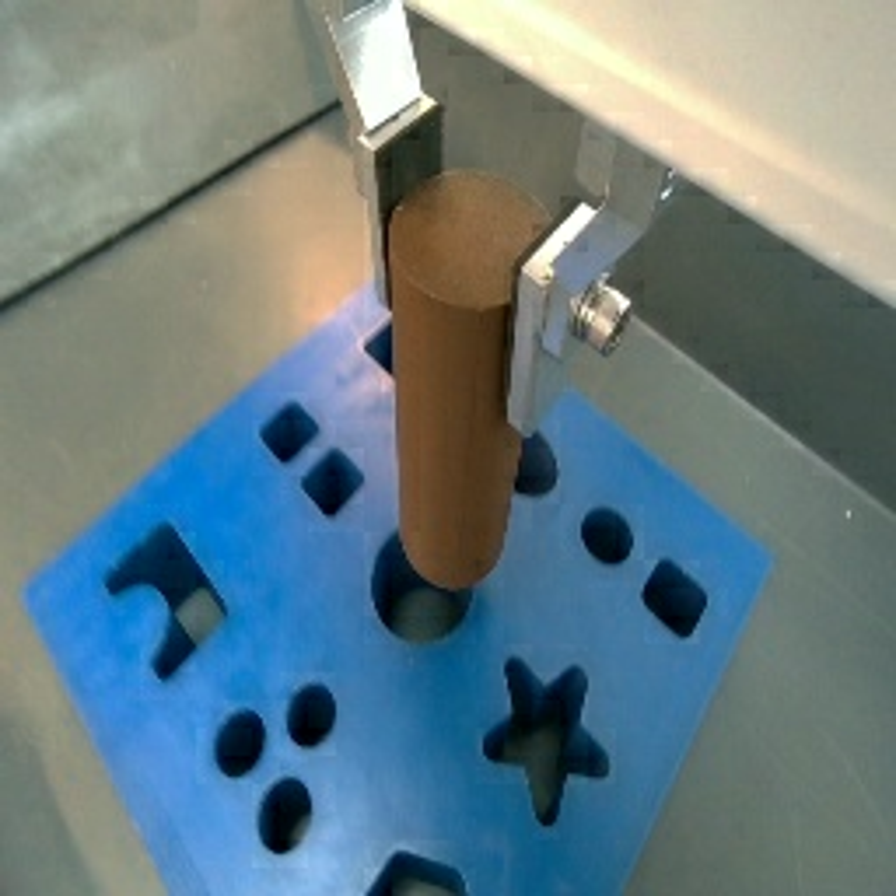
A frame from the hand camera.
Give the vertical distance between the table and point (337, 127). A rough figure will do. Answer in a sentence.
It's 0 centimeters up.
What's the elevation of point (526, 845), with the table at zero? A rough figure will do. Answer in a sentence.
It's 5 centimeters up.
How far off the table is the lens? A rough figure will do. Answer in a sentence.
It's 26 centimeters up.
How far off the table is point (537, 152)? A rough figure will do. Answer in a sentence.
It's 5 centimeters up.
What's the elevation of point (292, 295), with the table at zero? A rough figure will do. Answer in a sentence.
Its height is 0 centimeters.
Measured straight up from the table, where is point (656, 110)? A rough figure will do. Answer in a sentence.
Its height is 22 centimeters.
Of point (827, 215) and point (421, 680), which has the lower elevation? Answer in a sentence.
It's point (421, 680).
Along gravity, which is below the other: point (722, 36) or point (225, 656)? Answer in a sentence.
It's point (225, 656).
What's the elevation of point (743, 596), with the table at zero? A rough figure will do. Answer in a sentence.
It's 5 centimeters up.
